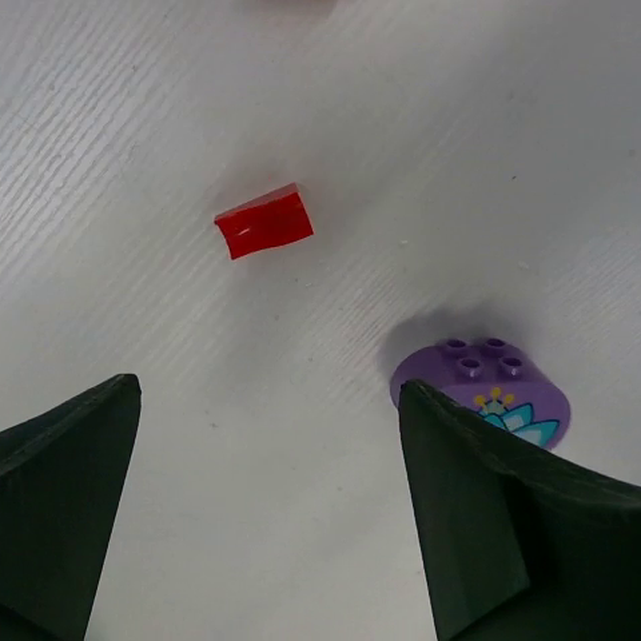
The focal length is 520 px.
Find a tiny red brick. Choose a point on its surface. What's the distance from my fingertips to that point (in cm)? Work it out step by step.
Where the fingertips would meet: pixel (265, 388), depth ≈ 14.9 cm
Tiny red brick: pixel (265, 221), depth ≈ 18.0 cm
Ahead = object depth - fingertip depth = 18.0 - 14.9 = 3.1 cm
Right of the fingertips ≈ -0.1 cm
Down from the fingertips ≈ -5.4 cm
Distance = √(ahead² + right² + down²) = √(3.1² + (-0.1)² + (-5.4)²) = 6.2 cm
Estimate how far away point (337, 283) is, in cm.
20.3
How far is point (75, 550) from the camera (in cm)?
10.7
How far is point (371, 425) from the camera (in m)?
0.232
